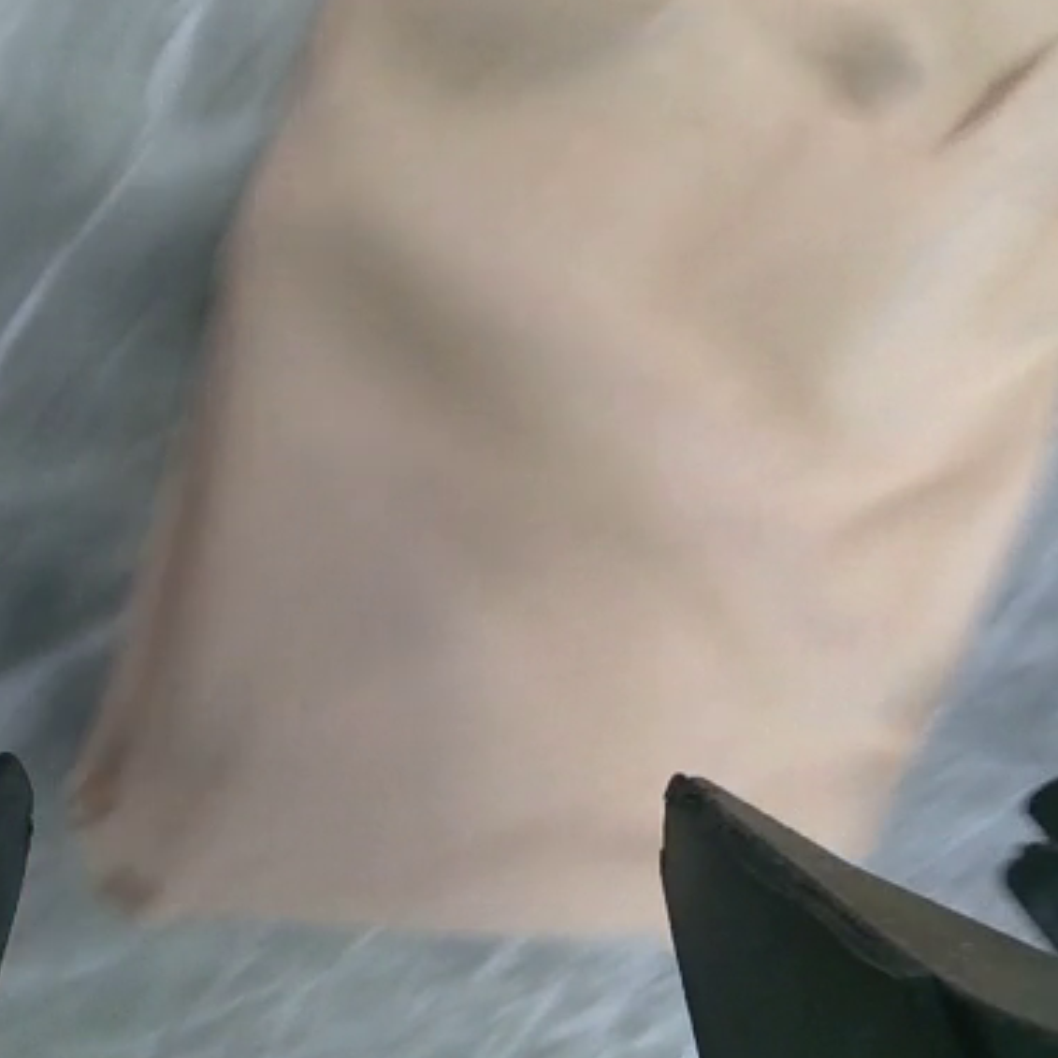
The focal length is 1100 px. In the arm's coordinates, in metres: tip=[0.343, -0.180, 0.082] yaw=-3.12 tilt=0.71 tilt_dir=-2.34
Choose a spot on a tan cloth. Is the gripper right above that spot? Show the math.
Tan cloth: at (655, 312)
Where the gripper would land: (165, 636)
Error right in the image ≈ 0.108 m
Error up in the image ≈ 0.053 m
Image right, in the arm's axes = (cos(yaw), sin(yaw)) = (cos(-3.12), sin(-3.12)) = (-1.000, -0.022)
Image up, in the arm's axes = (-sin(yaw), cos(yaw)) = (0.022, -1.000)
Move = error right × image right + error up × image up = 0.108 × (-1.000, -0.022) + 0.053 × (0.022, -1.000) = (-0.107, -0.055) m
Target = tip + move = (0.343, -0.180) + (-0.107, -0.055) = (0.236, -0.235) m
Distance to move = √((-0.107)² + (-0.055)²) = 0.120 m
Lined up (within 0.02 m)? 0.120 ≥ 0.02, so no
